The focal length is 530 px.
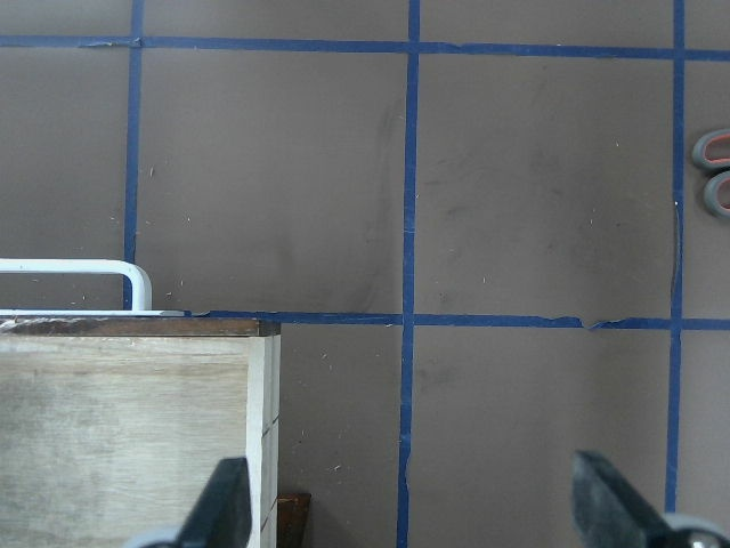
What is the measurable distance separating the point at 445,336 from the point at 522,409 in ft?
0.312

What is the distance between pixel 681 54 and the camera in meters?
0.471

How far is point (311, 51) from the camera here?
46.5cm

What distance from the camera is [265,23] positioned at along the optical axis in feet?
1.522

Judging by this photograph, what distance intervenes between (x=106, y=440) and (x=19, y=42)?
14.08 inches

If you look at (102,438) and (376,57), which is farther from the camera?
(376,57)

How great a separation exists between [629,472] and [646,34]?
1.281 ft

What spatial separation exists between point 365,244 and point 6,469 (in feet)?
1.003

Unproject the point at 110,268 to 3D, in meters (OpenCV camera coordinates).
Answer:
(-0.157, -0.004, 0.325)

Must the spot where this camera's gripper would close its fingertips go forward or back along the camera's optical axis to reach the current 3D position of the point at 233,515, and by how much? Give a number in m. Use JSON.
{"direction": "back", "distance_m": 0.031}

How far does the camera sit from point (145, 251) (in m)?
0.464

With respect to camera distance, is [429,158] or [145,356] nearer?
[145,356]

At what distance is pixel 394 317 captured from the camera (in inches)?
18.42

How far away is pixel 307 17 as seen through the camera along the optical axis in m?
0.464

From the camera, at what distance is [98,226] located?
463mm

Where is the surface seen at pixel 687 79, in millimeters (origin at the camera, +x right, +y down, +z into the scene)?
(287, -176, 471)

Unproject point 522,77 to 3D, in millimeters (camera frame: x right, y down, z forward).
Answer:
(138, -176, 468)

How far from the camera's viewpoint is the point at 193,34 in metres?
0.463

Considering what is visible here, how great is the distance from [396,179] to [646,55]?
9.82 inches

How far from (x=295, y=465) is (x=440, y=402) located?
0.457 ft

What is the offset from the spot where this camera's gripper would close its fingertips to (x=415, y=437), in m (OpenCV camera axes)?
(0.031, 0.085, 0.308)

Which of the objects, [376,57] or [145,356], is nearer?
[145,356]

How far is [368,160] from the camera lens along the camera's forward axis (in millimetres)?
466

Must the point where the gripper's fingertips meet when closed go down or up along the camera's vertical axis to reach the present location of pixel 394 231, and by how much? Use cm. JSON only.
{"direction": "up", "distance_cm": 9.7}

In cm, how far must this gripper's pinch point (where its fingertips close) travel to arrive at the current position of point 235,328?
15.2
